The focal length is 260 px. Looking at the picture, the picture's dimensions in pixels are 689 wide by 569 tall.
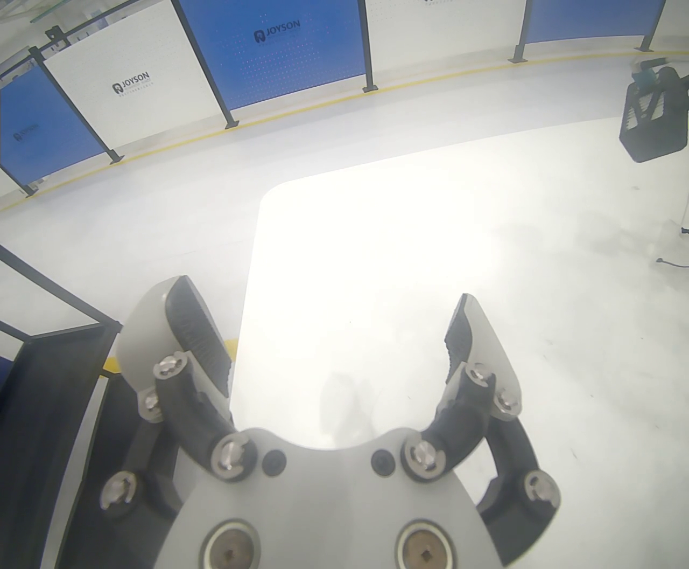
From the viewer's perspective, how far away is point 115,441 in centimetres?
86.8

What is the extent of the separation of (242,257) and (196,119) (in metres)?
2.20

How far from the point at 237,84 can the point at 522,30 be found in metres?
2.71

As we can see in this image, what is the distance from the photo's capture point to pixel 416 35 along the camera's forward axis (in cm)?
218.0

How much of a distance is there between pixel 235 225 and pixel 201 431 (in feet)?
5.61

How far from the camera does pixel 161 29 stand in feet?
6.43

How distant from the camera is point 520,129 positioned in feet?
5.35

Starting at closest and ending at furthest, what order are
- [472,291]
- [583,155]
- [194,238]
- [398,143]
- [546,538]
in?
1. [546,538]
2. [472,291]
3. [583,155]
4. [194,238]
5. [398,143]

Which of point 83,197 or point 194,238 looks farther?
point 83,197

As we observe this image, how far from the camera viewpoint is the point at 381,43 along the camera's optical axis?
222.0cm

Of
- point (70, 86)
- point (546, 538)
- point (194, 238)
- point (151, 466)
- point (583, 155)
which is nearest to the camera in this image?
point (151, 466)

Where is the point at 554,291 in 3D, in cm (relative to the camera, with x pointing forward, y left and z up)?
(24.9, -22.0, -0.7)

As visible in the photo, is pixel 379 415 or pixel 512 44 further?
pixel 512 44

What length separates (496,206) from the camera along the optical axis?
332 mm

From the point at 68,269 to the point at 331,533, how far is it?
256.2cm

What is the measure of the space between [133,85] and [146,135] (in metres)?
0.51

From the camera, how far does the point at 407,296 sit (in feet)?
0.92

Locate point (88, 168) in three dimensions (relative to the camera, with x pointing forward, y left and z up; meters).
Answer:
(2.865, 2.939, 1.381)

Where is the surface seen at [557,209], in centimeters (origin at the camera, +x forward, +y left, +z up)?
(30.8, -28.0, 9.4)

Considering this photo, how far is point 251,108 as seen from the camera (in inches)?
101.84

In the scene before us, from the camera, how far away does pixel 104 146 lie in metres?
2.71

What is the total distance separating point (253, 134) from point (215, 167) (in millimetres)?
533

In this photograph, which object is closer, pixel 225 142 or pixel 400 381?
pixel 400 381
